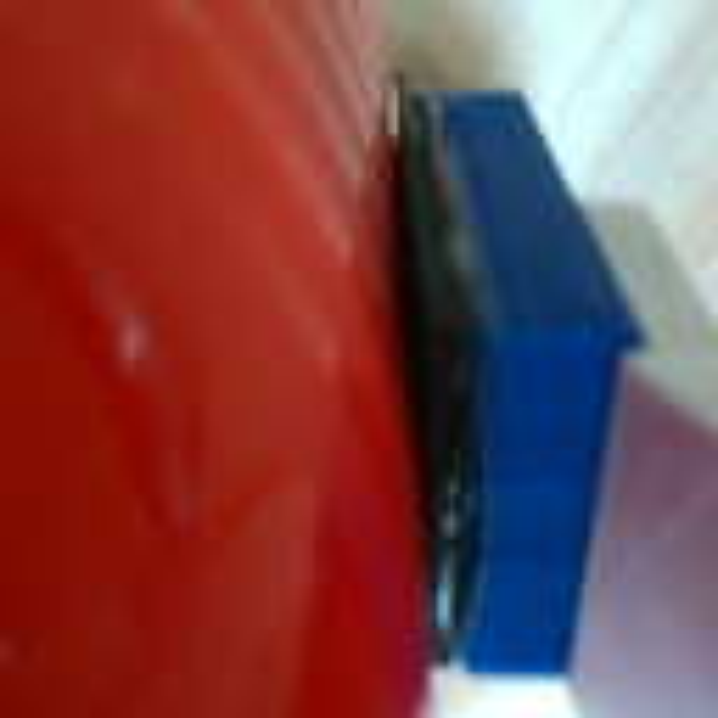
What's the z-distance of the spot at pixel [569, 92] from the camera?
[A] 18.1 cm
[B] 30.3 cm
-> B
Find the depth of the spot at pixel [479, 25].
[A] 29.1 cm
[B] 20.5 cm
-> A
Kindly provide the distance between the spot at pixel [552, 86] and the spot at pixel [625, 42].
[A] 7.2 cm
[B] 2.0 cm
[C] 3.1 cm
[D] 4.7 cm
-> C
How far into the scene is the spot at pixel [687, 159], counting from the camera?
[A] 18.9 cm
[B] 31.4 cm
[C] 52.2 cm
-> B
